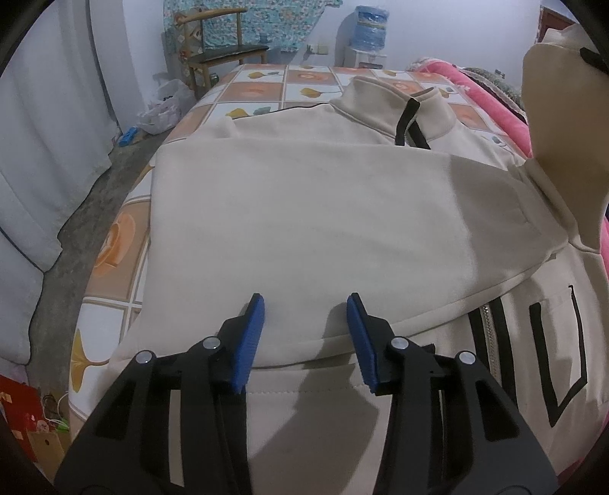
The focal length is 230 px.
[request] Let me know the depth of the surface at (480,292). Tell me briefly.
[reply] Around 0.126 metres.
[request] What is the true 3D distance from the surface at (349,164) to the surface at (163,305)? Answer in a sentence.
[reply] I get 0.177 metres.
[request] Guess how far the surface at (273,418) is from the lens. Tell me briefly.
[reply] 0.092 metres from the camera.
[request] What's the distance to the surface at (349,164) from the camera position? Answer in a sentence.
[reply] Its depth is about 0.193 metres.
